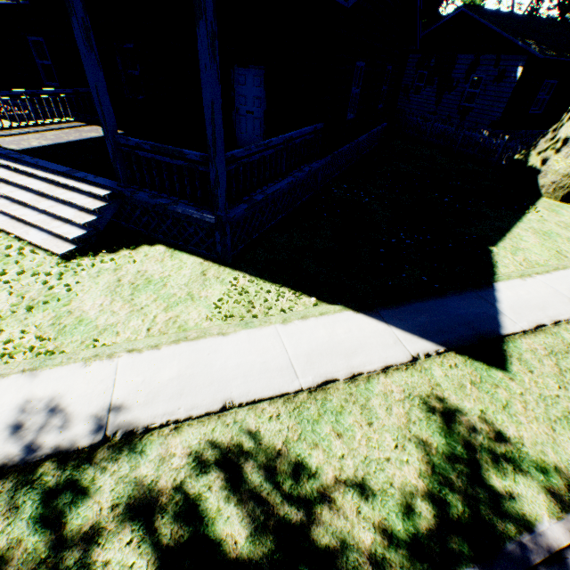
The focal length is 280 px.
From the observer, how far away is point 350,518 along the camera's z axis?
2623 mm

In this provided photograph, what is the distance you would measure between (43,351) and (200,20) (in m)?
4.87

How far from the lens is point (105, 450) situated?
9.65ft

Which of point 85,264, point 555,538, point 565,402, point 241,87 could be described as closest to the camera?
point 555,538

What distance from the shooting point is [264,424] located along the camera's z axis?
3254 mm

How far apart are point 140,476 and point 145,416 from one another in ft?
2.06

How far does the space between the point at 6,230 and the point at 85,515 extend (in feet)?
21.0

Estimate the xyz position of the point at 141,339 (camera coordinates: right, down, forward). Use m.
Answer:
(-2.11, 0.80, 4.18)

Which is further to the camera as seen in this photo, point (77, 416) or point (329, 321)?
point (329, 321)

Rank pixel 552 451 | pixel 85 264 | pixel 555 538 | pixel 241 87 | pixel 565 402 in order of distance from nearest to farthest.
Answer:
pixel 555 538 → pixel 552 451 → pixel 565 402 → pixel 85 264 → pixel 241 87

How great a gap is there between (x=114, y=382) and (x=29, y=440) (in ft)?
2.91

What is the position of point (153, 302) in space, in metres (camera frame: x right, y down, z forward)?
(-2.25, 0.30, 4.88)

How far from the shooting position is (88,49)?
184 inches

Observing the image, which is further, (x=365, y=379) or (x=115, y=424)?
(x=365, y=379)

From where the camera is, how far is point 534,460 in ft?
10.3

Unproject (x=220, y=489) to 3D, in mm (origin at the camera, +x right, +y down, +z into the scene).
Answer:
(-620, 1964, 2738)

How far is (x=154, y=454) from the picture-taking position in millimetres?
2938

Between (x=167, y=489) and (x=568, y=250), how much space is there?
397 inches

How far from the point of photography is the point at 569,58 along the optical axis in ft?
46.1

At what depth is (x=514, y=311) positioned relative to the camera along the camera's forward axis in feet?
16.9

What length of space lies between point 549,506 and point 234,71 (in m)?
11.2

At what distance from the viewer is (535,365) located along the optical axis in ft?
13.7

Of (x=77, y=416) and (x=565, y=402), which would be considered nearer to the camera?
(x=77, y=416)
